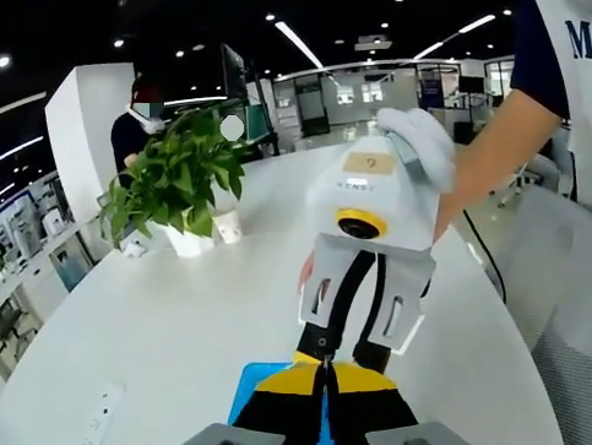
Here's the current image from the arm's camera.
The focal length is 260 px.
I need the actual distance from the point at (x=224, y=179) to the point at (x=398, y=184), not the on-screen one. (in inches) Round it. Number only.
19
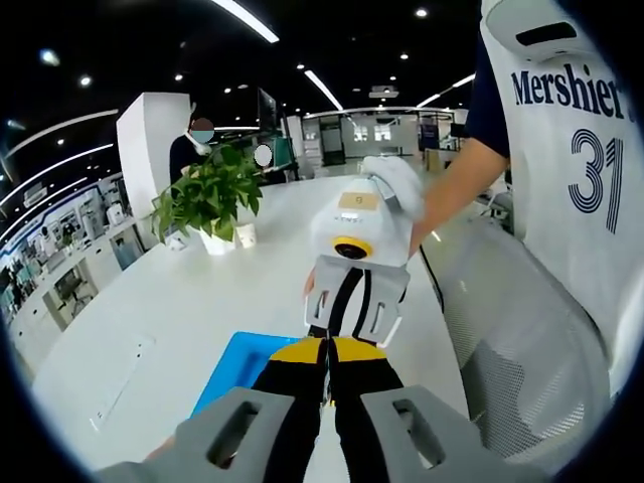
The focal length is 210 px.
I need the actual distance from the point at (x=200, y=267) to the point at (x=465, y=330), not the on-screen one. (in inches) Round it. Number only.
28
